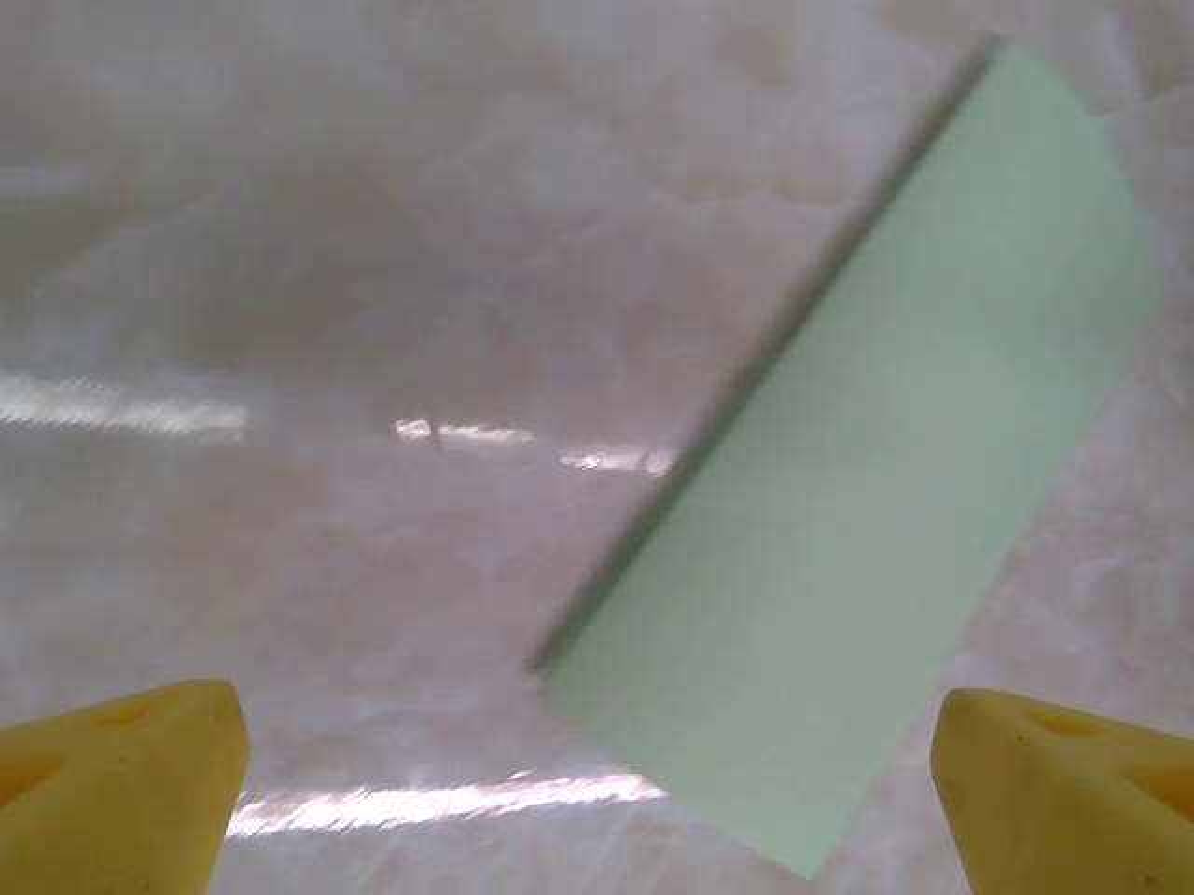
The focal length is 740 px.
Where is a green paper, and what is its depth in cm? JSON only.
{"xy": [752, 662], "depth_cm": 17.8}
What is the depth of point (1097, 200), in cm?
20.2
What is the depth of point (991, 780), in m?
0.083
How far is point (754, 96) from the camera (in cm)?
16.3
